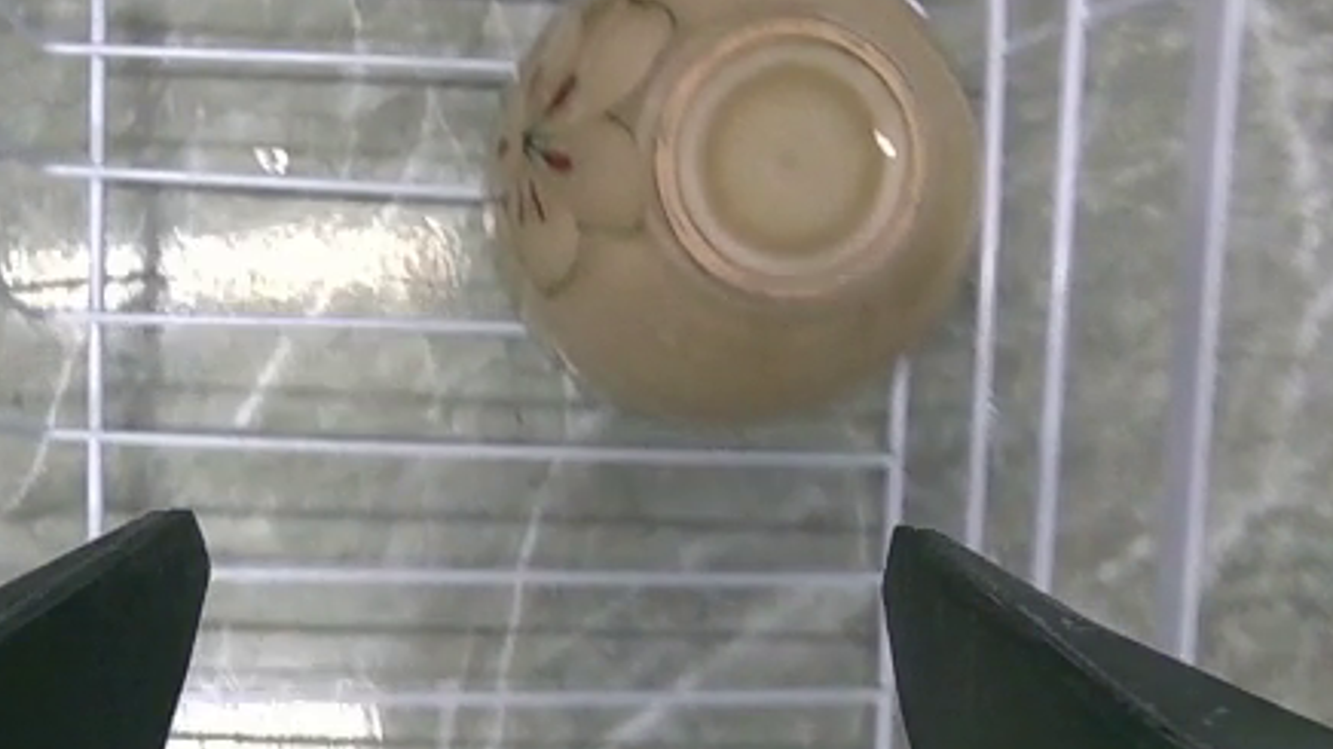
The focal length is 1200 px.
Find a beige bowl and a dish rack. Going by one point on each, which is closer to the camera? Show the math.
Beige bowl: at (738, 160), depth: about 22.4 cm
Dish rack: at (53, 120), depth: about 29.1 cm
Comparison: 22.4 < 29.1
Closer: beige bowl
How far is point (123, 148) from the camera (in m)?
0.29
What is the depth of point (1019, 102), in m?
0.31
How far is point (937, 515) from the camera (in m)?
0.32
